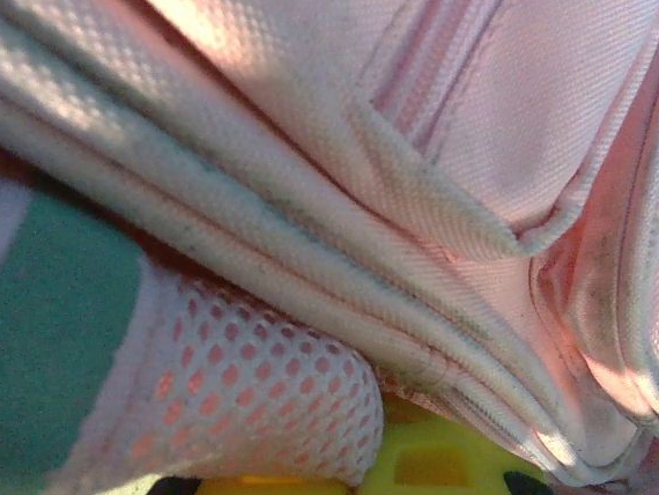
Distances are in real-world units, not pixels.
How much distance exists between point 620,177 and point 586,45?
0.03m

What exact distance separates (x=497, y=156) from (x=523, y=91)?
0.040 ft

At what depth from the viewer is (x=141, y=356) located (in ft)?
0.15

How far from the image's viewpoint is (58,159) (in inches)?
1.83

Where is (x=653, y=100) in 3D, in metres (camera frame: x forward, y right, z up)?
(0.084, 0.062, 0.028)

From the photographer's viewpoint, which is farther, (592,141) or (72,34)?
(592,141)

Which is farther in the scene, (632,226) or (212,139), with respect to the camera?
(632,226)

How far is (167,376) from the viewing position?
48 mm

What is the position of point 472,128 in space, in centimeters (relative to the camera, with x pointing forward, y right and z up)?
(7.0, 2.2, 1.9)

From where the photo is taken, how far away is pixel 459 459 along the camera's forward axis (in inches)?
2.54

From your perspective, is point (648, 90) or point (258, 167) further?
point (648, 90)

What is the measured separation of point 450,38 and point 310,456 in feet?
0.20

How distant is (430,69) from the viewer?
0.07m

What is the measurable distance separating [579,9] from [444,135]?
3.2 cm

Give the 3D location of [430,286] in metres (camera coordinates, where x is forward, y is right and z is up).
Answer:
(0.070, 0.016, -0.006)

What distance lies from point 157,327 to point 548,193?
67mm

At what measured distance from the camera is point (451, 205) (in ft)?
0.22

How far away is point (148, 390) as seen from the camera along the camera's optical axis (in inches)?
1.82

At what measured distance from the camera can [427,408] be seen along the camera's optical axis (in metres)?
0.08

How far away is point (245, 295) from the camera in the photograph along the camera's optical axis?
0.06 m

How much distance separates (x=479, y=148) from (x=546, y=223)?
0.069 ft

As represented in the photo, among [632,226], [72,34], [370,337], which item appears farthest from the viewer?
[632,226]

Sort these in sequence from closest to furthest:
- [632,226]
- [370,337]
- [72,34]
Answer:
[72,34], [370,337], [632,226]
